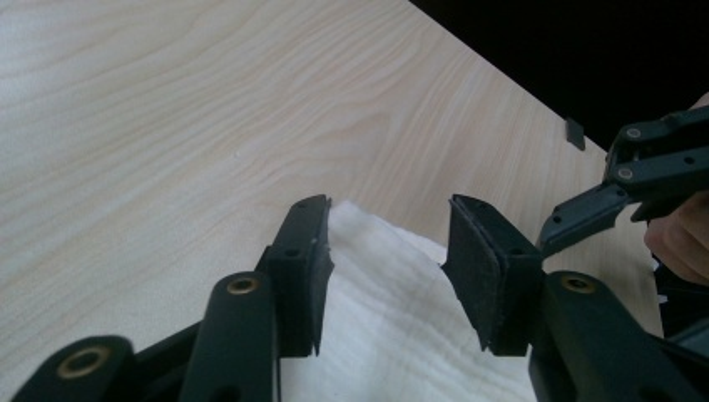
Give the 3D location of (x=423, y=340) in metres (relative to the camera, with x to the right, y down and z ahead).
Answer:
(0.031, 0.062, 0.162)

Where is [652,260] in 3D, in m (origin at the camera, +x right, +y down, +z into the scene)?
(0.241, 0.048, 0.290)

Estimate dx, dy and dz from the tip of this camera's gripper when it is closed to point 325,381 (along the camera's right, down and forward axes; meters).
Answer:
(-0.020, 0.059, 0.020)

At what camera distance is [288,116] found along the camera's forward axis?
0.210 m

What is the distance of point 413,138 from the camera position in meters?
0.248

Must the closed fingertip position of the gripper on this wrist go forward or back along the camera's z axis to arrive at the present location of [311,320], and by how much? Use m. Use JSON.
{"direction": "back", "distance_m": 0.038}

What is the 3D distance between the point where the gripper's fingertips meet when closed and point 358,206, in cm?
8.0

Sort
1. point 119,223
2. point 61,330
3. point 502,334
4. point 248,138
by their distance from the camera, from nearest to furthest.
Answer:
point 502,334, point 61,330, point 119,223, point 248,138

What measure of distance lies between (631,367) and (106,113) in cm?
19.9

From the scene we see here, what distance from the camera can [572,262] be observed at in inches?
9.63

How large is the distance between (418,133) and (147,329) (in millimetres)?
197

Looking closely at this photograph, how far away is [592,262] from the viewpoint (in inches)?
10.02

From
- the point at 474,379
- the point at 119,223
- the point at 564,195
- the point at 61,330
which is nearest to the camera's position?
the point at 61,330

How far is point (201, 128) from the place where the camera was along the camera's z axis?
180 mm

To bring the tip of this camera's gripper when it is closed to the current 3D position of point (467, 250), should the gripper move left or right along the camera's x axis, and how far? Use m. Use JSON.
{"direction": "right", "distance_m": 0.018}

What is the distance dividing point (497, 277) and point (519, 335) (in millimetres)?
14

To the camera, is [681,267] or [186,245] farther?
[681,267]

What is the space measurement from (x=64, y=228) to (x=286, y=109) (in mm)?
122

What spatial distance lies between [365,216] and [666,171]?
128 millimetres

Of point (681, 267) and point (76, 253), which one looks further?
point (681, 267)

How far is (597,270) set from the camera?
0.826 ft

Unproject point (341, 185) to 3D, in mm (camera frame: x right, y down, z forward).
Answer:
(-7, -9, 198)

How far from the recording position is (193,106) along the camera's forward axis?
18.6 centimetres

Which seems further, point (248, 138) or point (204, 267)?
point (248, 138)

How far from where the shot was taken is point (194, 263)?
143mm

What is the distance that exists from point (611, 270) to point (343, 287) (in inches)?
8.37

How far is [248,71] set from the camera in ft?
0.713
